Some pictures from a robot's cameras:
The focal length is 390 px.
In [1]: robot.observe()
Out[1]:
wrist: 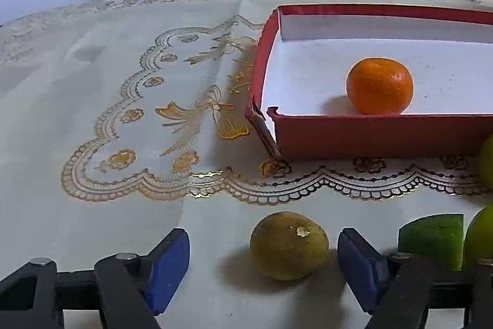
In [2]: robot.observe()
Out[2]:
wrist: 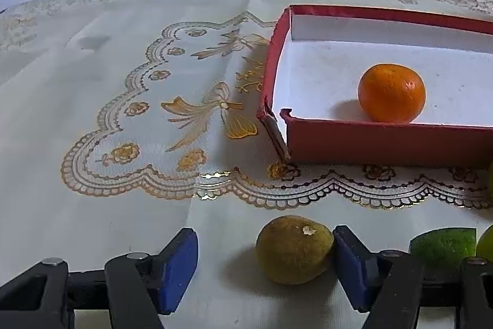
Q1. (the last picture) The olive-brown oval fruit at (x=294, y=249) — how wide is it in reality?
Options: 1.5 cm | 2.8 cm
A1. 2.8 cm

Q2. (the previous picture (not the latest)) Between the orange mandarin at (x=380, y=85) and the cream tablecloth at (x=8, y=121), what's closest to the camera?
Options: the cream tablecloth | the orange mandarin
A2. the orange mandarin

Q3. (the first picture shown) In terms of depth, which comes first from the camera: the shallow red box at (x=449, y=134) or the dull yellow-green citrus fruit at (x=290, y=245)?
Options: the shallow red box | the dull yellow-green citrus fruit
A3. the dull yellow-green citrus fruit

